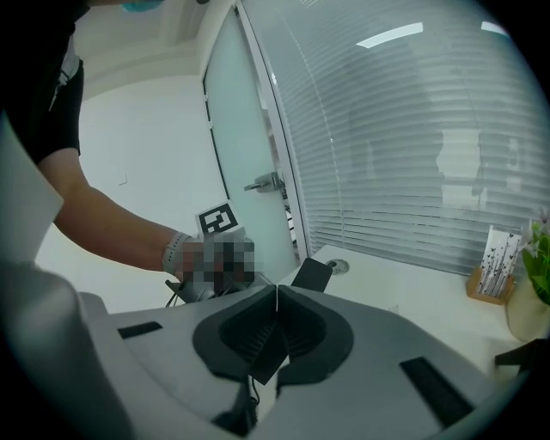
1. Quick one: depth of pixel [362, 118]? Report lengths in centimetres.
23.2 cm.
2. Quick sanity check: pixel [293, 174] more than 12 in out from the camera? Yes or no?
Yes.
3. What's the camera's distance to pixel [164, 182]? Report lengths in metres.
0.927 m.
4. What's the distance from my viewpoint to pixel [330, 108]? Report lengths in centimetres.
27.8 cm.
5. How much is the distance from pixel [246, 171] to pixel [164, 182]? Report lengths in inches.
33.2 in.
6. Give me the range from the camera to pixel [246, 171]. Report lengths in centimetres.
72.8 cm.
